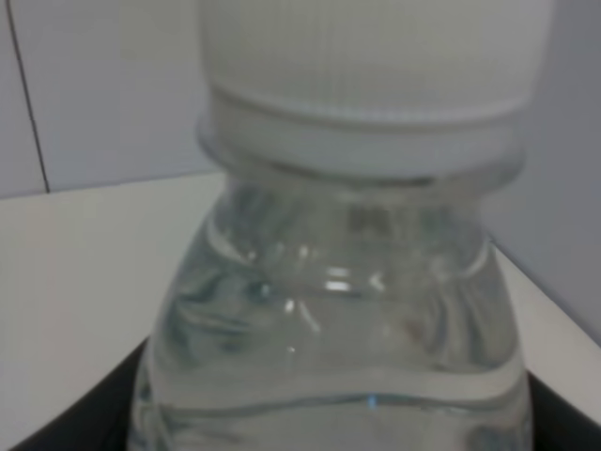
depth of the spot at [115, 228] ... 516 mm.
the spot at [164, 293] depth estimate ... 444 mm.
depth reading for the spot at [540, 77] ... 463 mm.
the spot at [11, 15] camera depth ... 450 mm.
